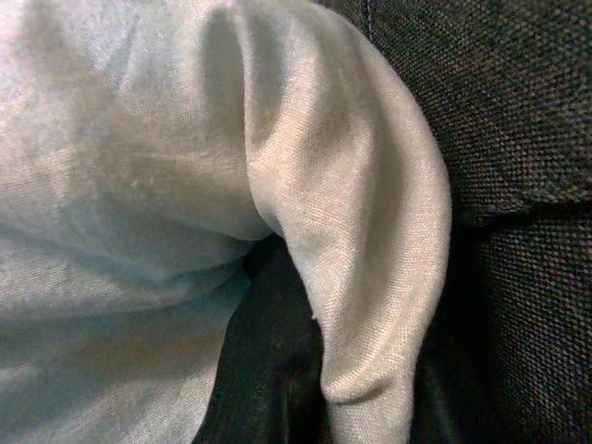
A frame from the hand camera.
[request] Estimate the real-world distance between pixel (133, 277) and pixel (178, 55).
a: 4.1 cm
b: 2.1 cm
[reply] a
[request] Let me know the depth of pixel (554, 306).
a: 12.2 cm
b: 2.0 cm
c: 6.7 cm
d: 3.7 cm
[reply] c
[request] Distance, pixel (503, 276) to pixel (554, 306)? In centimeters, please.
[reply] 1.0 cm
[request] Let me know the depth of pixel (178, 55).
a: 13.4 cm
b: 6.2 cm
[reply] b
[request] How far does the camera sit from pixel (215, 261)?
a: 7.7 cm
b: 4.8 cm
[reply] a
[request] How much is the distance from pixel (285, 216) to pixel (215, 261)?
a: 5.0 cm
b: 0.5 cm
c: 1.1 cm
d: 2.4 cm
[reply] d
